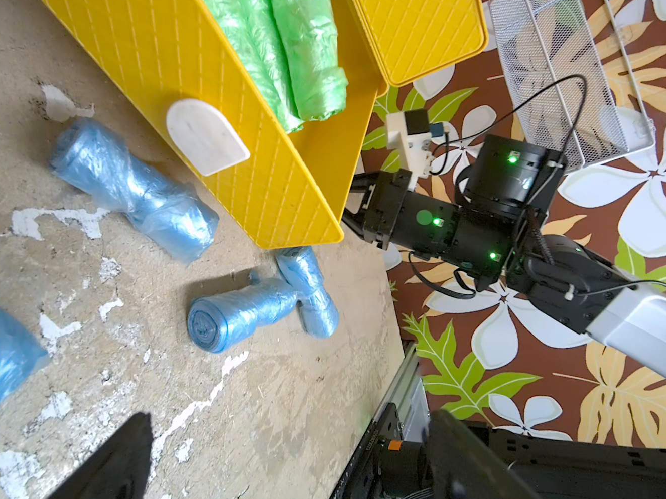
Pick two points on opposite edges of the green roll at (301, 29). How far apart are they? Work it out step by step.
Physical span ≈ 3.4 cm
Endpoints: (280, 34), (334, 22)
Apparent span = √((334 − 280)² + (34 − 22)²) = 55 px
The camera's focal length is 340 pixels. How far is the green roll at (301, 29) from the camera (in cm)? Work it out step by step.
Distance from the camera = focal length × physical span / apparent span = 340 × 3.4 / 55 = 21.0 cm
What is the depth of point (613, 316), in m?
0.282
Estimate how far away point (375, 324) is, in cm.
56.9
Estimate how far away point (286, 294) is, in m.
0.303
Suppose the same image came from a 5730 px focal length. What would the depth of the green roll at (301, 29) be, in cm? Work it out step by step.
Distance from the camera = focal length × physical span / apparent span = 5730 × 3.4 / 55 = 354.2 cm
